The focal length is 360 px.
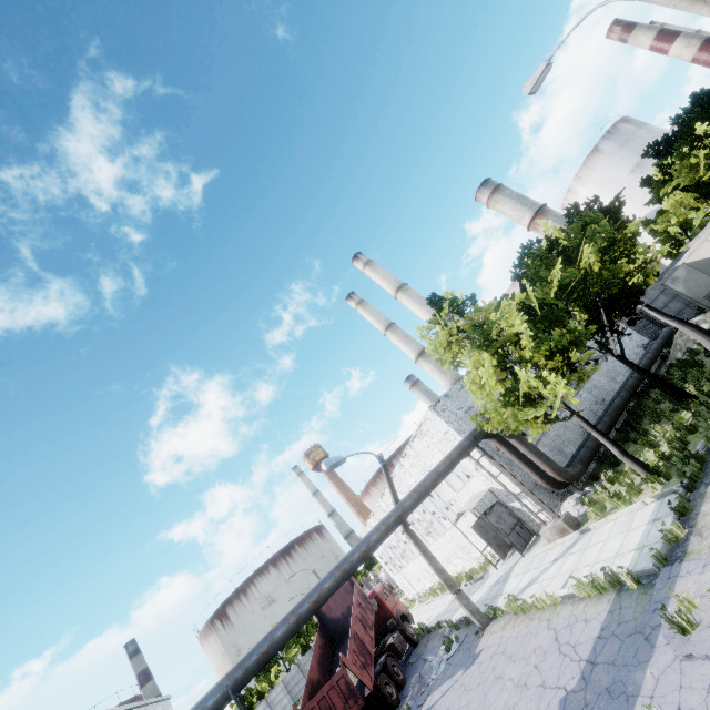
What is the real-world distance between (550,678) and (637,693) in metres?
2.89

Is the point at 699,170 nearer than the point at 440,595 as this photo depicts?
Yes

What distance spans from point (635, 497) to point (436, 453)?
34.0ft

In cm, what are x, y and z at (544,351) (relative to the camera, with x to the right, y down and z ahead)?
(721, -15, 1352)

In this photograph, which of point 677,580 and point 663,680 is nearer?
point 663,680

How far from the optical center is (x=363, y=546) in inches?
498

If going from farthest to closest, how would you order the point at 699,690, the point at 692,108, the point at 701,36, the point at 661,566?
the point at 701,36 > the point at 692,108 > the point at 661,566 > the point at 699,690

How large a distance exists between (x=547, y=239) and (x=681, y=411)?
415 inches

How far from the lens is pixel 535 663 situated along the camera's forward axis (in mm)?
9344

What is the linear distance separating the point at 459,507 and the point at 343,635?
58.9ft

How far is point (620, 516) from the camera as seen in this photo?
1171 centimetres

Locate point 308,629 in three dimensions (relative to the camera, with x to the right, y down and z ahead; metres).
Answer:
(-8.28, 49.35, 63.81)

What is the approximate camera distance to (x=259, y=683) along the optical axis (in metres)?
59.5

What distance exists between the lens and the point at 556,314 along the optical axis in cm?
1353

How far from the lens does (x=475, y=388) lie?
45.6 ft

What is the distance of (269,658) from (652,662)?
953 cm

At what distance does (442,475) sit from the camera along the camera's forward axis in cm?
1488

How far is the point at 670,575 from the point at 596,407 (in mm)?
15835

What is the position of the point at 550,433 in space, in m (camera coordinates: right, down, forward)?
(10.87, 4.34, 19.70)

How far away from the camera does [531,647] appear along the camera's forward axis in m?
10.1

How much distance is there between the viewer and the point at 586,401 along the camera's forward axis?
21.6 metres

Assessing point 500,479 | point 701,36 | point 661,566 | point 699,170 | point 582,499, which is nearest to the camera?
point 661,566

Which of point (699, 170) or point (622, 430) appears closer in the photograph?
point (622, 430)
